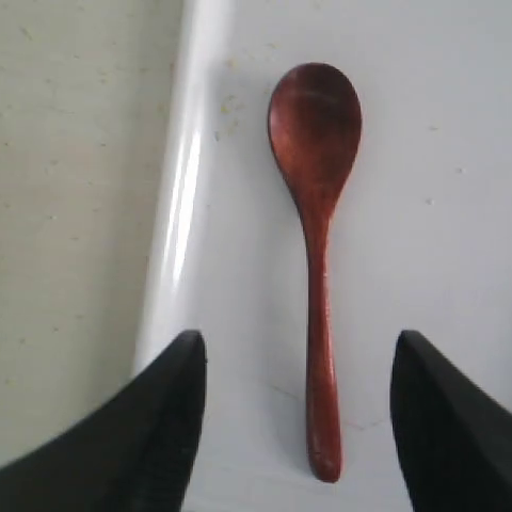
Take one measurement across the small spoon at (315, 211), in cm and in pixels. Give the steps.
Actual size ≈ 18.2 cm
Endpoints: (315, 63), (315, 475)
Apparent size = 475 − 63 = 412 px
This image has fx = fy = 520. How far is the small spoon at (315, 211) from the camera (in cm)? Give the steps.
Depth = focal length × actual size / apparent size = 520 × 18.2 / 412 = 23.0 cm
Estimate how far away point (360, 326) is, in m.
0.240
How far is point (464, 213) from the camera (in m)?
0.237
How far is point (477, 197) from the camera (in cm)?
23.6
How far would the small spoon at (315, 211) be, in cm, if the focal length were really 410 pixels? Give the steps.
Depth = focal length × actual size / apparent size = 410 × 18.2 / 412 = 18.1 cm
